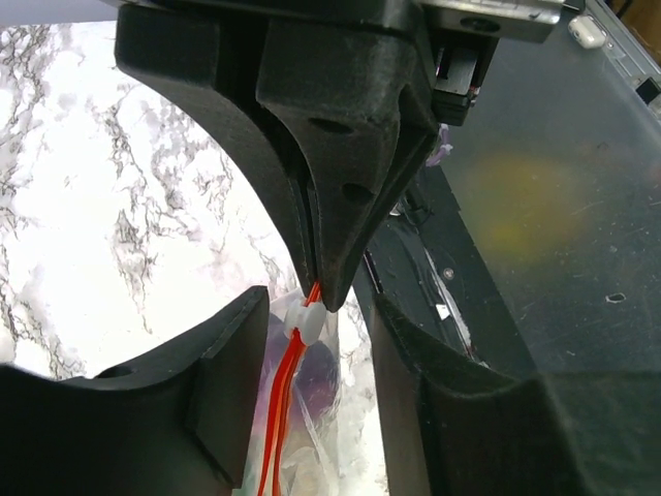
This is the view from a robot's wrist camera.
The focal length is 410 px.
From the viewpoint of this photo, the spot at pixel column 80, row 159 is 17 inches away.
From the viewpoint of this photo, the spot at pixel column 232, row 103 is 3 inches away.
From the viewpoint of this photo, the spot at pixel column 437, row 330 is 16 inches away.
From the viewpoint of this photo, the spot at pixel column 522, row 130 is 21 inches away.
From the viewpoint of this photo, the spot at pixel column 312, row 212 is 5 inches away.
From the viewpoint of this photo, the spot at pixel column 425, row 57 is 3 inches away.
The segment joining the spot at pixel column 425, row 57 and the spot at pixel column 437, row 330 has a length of 14 inches.
